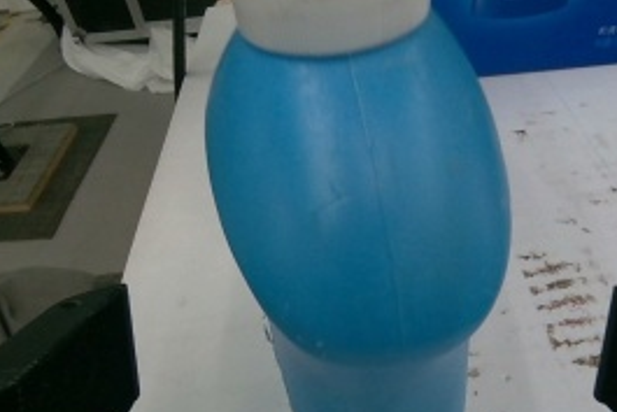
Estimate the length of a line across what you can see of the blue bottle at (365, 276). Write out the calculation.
Actual span ≈ 4.2 cm
Edges: (245, 276), (504, 276)
Span in pixels = 504 − 245 = 259 px
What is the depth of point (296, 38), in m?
0.073
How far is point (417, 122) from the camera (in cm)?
7.3
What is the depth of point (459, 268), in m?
0.076
